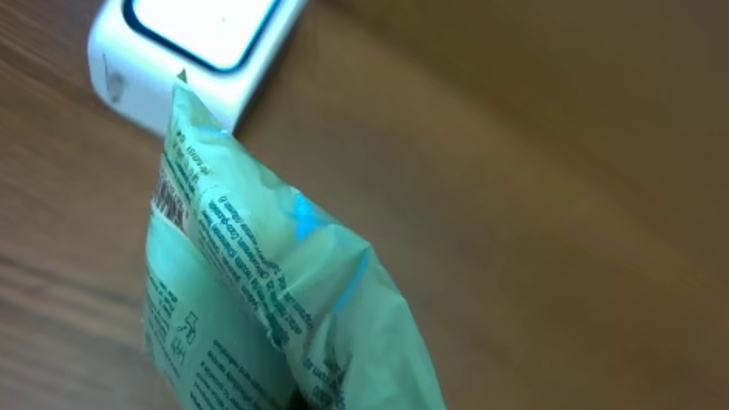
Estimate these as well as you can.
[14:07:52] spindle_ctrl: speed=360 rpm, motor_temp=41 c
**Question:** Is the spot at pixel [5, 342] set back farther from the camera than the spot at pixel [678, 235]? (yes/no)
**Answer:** no

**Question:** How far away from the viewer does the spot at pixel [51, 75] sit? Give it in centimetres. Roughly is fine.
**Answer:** 31cm

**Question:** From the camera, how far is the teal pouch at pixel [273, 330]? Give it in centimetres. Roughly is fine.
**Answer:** 9cm

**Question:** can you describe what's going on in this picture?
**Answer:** a crumpled pale green packet covered in small print and a barcode is close to the camera in the lower left. behind it, near the top, is part of a white object with rounded corners and a dark-outlined panel. the background is a blurry brown surface that looks like wood.

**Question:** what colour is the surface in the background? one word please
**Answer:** brown

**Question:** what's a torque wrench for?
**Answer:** it's for tightening a bolt or nut to a specific torque so it isn't too loose or too tight.

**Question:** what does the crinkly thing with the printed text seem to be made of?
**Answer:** it looks like thin, flexible plastic.

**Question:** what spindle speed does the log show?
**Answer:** the log shows a spindle speed of 360 rpm.

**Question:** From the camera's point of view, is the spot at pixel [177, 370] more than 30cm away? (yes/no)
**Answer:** no

